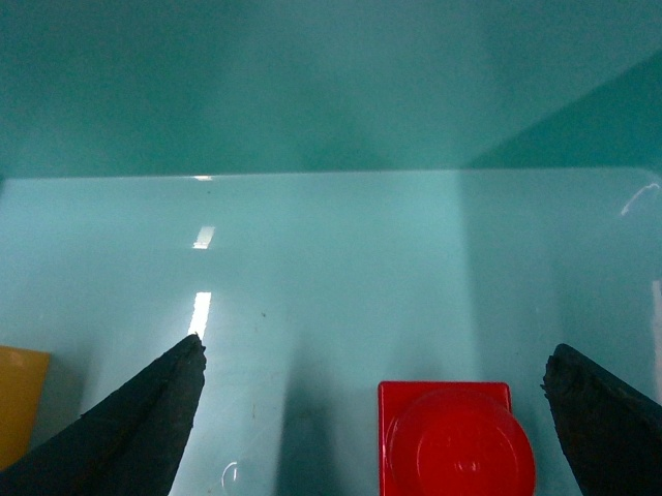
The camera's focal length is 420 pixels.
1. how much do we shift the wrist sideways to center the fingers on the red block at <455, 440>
right: 0.6 inches
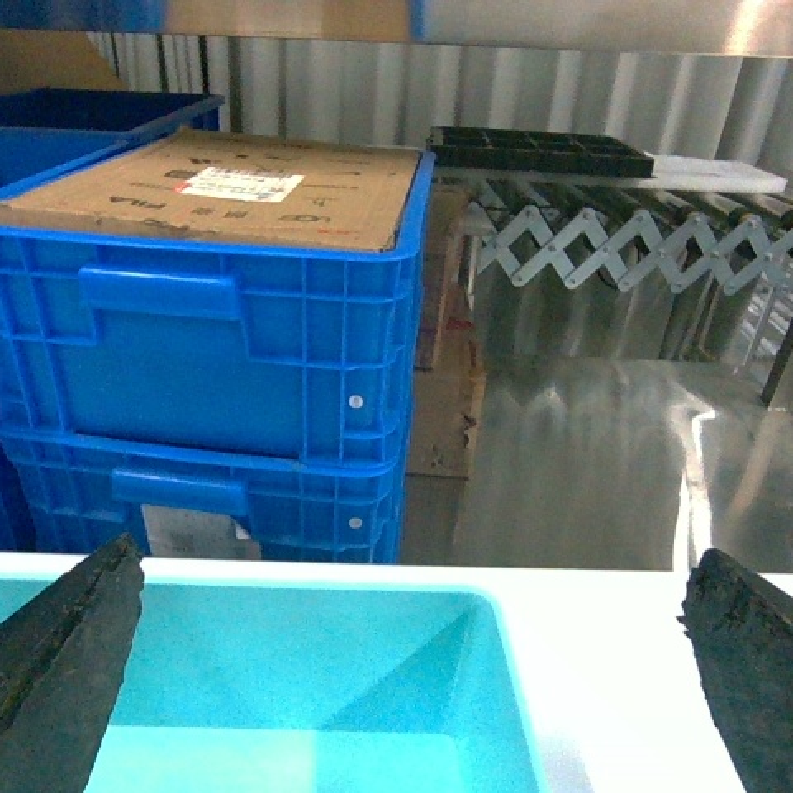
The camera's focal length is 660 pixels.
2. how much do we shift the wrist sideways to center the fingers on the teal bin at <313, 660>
left: 1.2 inches
